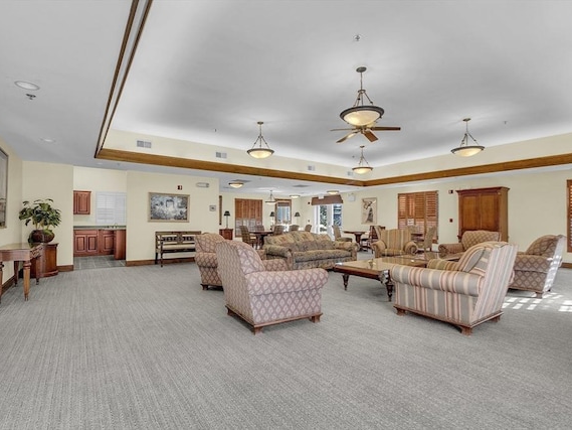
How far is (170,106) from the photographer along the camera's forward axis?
5.25 metres

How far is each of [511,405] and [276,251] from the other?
5094 millimetres

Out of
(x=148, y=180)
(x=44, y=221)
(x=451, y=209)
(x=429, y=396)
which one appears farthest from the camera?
(x=451, y=209)

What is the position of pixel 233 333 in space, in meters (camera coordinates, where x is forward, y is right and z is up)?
(3.44, -0.58, -1.32)

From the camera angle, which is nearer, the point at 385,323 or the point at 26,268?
the point at 385,323

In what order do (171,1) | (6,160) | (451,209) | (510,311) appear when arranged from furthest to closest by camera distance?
(451,209), (6,160), (510,311), (171,1)

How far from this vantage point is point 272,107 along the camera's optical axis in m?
5.36

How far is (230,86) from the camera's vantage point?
14.7 ft

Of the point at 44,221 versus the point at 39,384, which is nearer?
the point at 39,384

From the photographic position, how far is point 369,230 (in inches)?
518

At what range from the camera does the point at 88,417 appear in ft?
6.46

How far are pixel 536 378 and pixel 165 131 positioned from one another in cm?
703

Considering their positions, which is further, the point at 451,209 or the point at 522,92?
the point at 451,209

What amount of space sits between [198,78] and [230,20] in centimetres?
139

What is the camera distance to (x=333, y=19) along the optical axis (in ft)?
9.88

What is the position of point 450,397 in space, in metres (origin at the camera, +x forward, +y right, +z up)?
(2.24, 1.17, -1.30)

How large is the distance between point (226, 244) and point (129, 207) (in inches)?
230

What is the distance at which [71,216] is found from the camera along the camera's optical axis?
7.29m

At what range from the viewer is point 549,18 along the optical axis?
3.08 m

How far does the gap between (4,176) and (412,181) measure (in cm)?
1013

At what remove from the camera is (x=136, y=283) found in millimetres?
6050

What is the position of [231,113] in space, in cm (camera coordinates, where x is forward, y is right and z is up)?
(561, -99, 184)

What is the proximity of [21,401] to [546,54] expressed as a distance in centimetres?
611
